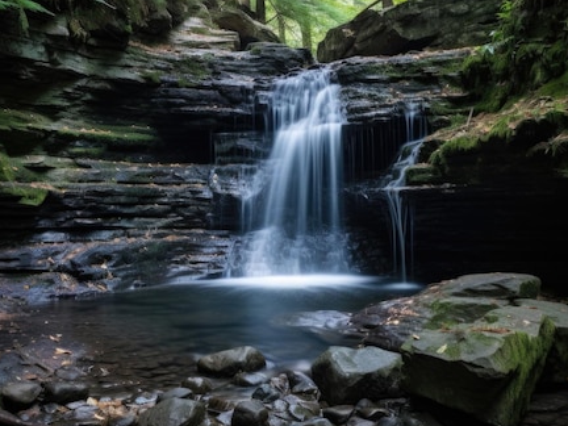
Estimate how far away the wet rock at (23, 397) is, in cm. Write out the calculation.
Opposite edges: (0, 393), (42, 390)
True size ≈ 37.1 cm
Apparent size = √((42 − 0)² + (393 − 390)²) = 42 px
Focal length ≈ 460 px
Distance = focal length × true size / apparent size = 460 × 37.1 / 42 = 406.3 cm
